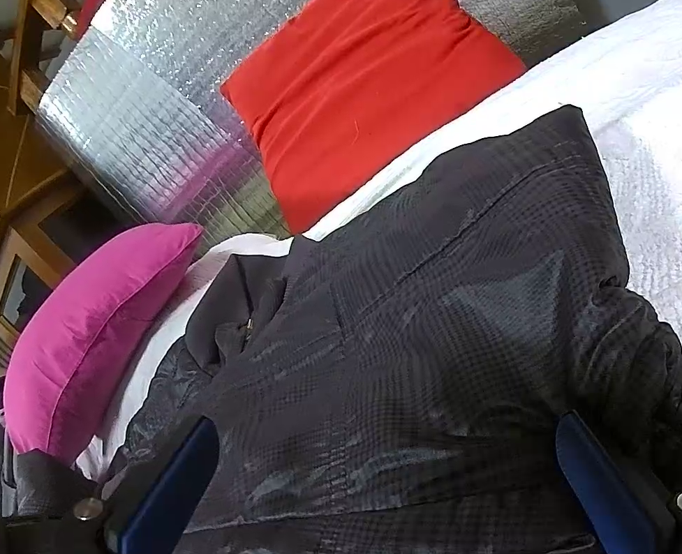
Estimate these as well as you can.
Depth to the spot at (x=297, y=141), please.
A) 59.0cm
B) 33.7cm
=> A) 59.0cm
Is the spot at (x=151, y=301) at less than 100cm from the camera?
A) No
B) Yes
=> B) Yes
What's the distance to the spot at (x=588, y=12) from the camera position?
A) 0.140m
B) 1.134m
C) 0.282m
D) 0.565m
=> D) 0.565m
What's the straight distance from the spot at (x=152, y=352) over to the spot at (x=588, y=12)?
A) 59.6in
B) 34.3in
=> B) 34.3in
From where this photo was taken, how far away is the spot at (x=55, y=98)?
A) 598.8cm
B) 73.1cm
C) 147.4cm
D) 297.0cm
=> B) 73.1cm
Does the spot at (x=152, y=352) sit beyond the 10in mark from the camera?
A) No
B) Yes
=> B) Yes
